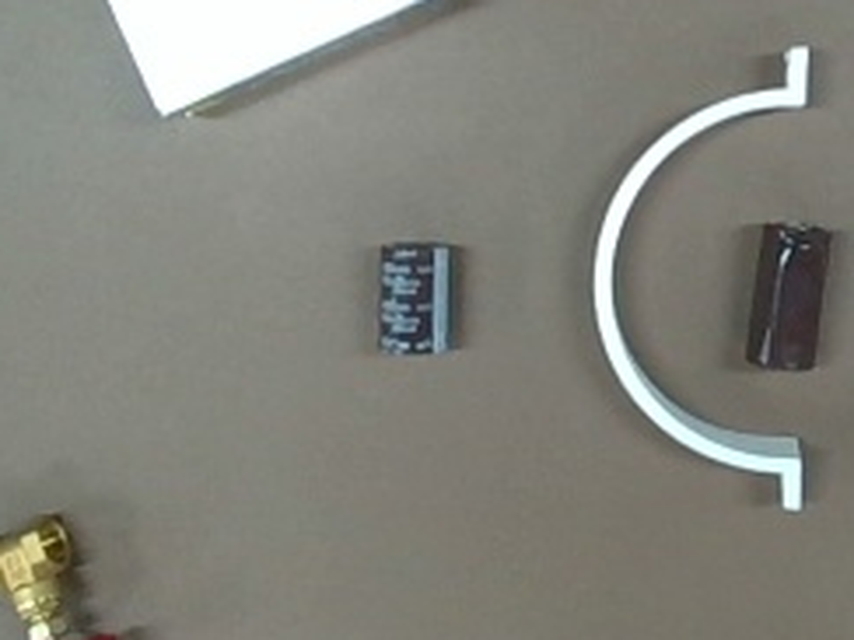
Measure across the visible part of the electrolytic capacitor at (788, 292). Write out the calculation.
Actual size ≈ 6.2 cm
Endpoints: (779, 367), (797, 225)
Size in the image = √((797 − 779)² + (367 − 225)²) = 143 px
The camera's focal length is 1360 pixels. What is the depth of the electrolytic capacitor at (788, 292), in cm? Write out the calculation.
Distance = focal length × actual size / size in the image = 1360 × 6.2 / 143 = 59.0 cm
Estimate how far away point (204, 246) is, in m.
0.612
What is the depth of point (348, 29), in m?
0.563
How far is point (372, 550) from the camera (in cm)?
62.3
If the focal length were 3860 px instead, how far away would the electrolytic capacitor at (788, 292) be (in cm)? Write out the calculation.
Distance = focal length × actual size / size in the image = 3860 × 6.2 / 143 = 167.4 cm
